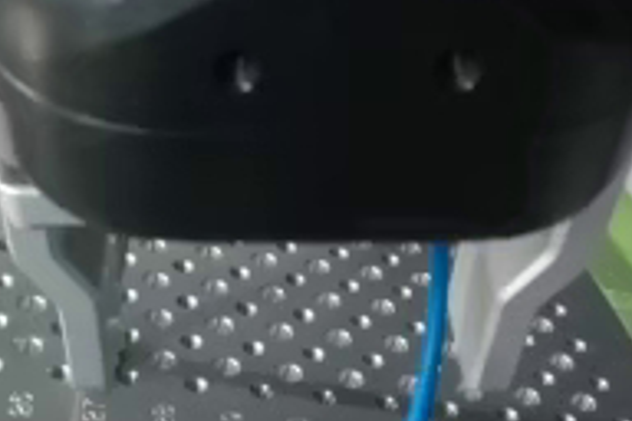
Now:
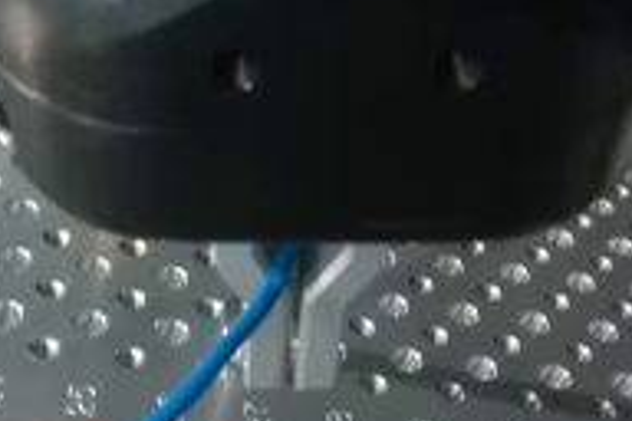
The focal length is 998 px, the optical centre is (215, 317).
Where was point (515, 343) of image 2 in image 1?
[320, 354]
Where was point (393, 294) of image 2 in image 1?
[221, 317]
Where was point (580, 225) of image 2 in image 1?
[390, 263]
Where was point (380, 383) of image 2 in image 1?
[202, 384]
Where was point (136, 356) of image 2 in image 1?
out of view
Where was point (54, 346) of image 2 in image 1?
out of view
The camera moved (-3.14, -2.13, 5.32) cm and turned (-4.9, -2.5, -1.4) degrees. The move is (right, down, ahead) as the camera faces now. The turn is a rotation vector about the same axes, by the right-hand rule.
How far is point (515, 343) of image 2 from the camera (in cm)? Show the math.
Same point in image 1: (320, 354)
Lens distortion: small
With the camera's turn undone = (320, 354) rotated by (4.9, 2.5, 1.4) degrees = (364, 272)
Shift in x = 364 - 515 = -151 px
Pixels from centre = 364 - 215 = 149 px
Depth = (focal length * move right - pixels from centre * move ahead) / shift = (998 * (-3.14) - 149 * 5.32) / (-151) = (-3133.72 - 792.68) / (-151) = -3926.4 / (-151) = 26.0 cm
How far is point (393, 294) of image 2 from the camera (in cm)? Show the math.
Same point in image 1: (221, 317)
Lens distortion: small
With the camera's turn undone = (221, 317) rotated by (4.9, 2.5, 1.4) degrees = (266, 232)
Shift in x = 266 - 393 = -127 px
Pixels from centre = 266 - 215 = 51 px
Depth = (focal length * move right - pixels from centre * move ahead) / shift = (998 * (-3.14) - 51 * 5.32) / (-127) = (-3133.72 - 271.32) / (-127) = -3405.04 / (-127) = 26.8 cm
